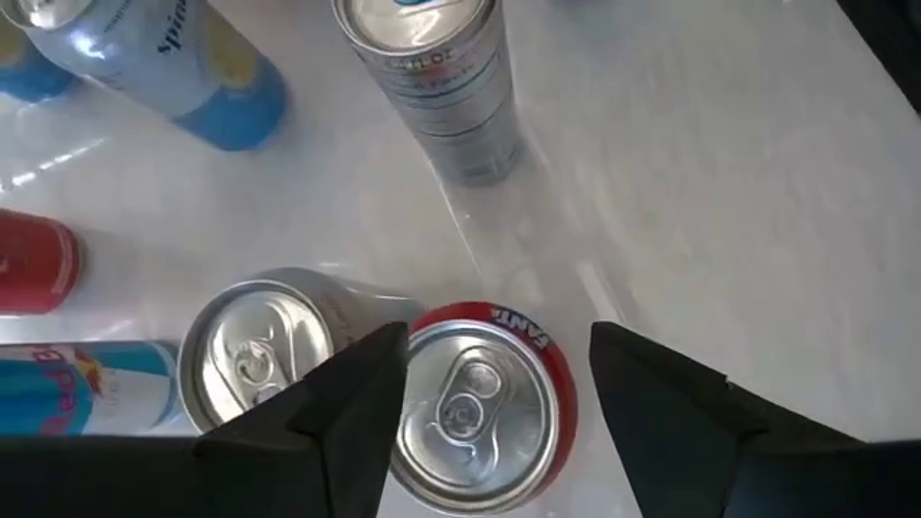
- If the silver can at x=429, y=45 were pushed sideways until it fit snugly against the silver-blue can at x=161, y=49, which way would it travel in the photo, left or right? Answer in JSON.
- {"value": "left"}
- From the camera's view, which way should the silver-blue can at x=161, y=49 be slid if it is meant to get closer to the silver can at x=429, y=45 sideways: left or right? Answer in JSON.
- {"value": "right"}
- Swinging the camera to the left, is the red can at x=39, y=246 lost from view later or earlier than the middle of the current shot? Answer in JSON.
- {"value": "later"}
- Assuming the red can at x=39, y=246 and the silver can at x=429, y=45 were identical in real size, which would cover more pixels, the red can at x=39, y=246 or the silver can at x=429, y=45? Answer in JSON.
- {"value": "the silver can"}
